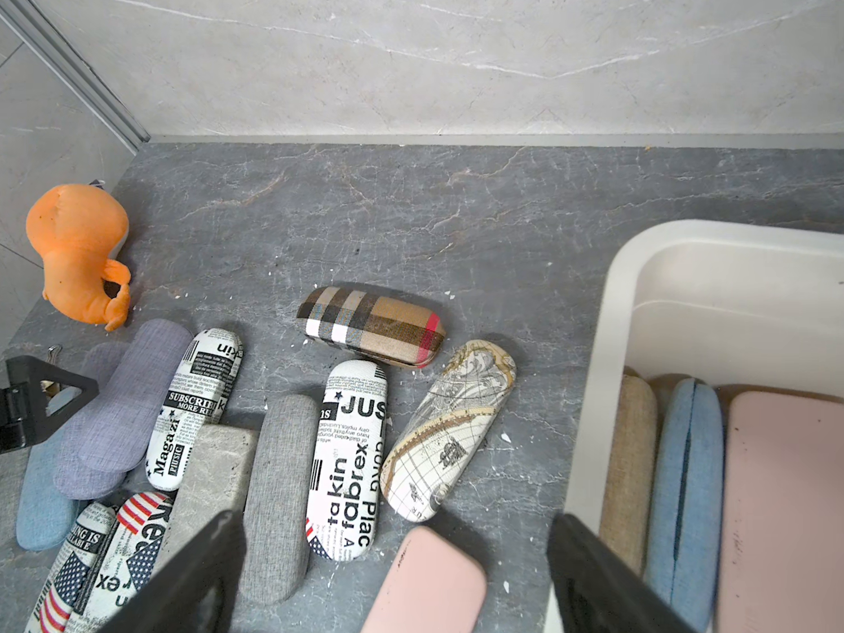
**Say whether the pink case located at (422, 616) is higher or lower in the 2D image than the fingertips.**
The pink case located at (422, 616) is lower in the 2D image.

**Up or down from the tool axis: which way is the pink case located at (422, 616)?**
For pointing at the pink case located at (422, 616), the required vertical shift in gripper coordinates is down.

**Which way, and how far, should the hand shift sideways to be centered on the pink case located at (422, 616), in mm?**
For the pink case located at (422, 616): 14 mm right.

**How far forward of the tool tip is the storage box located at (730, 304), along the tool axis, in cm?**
Estimated 13.3 cm.

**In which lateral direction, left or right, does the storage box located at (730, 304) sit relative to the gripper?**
I'd say right.

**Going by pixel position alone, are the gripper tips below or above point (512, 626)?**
In the image, the gripper tips are above point (512, 626).

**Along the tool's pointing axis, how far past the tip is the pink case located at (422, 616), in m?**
Roughly 0.088 m.

